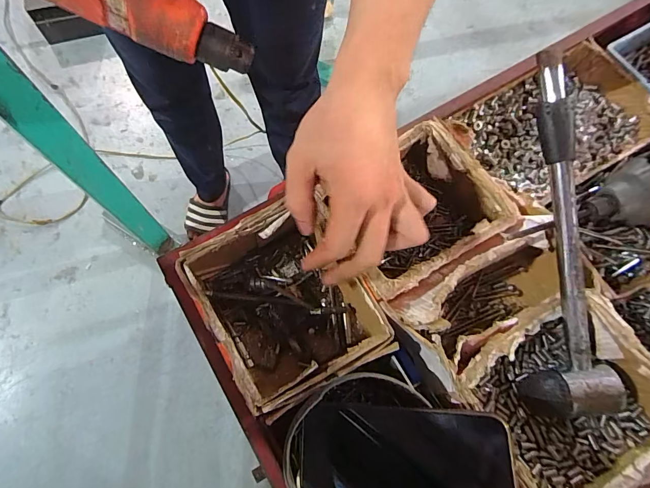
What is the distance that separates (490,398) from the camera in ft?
1.136

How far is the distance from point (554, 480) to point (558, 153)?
0.850ft

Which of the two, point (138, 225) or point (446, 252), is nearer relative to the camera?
point (446, 252)

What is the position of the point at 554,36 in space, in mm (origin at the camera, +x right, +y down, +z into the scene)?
(735, -676, 1328)

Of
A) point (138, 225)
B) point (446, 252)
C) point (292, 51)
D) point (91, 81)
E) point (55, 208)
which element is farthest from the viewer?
point (91, 81)

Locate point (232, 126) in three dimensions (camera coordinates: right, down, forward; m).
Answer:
(-0.288, -0.364, 1.152)

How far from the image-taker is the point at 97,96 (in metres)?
1.154

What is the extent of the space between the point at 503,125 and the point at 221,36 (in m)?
0.315

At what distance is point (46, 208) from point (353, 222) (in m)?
1.149

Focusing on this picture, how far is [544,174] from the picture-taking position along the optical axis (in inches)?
16.71

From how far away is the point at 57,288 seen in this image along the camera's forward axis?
0.981 m

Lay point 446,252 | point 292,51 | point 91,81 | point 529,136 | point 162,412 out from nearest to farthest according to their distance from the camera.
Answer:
point 446,252, point 529,136, point 292,51, point 162,412, point 91,81

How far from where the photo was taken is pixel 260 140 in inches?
45.71

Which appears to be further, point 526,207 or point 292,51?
point 292,51

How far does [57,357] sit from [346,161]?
40.94 inches

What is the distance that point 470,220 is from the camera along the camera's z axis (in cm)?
39.5

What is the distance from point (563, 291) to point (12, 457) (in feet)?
3.905

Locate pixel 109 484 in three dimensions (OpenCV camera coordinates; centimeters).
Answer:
(-51.0, 56.5, 84.7)

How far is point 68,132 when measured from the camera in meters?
0.537

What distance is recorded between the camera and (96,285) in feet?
3.252

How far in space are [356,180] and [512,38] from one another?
1.374 m

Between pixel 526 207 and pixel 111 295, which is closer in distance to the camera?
pixel 526 207

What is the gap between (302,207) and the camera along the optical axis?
0.969ft
